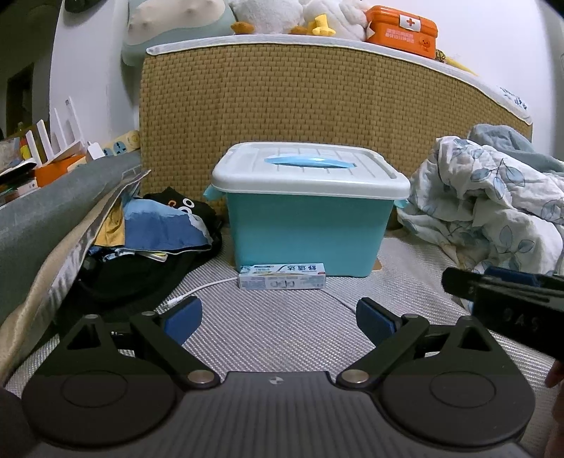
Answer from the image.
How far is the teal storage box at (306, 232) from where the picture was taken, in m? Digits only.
0.357
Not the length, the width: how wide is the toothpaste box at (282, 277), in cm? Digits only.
3.6
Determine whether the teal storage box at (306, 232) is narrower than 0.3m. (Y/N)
Y.
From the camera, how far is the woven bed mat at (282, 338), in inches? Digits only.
11.3
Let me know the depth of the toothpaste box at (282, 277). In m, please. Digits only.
0.362
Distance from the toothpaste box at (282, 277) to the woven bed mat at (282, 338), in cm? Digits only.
9.6
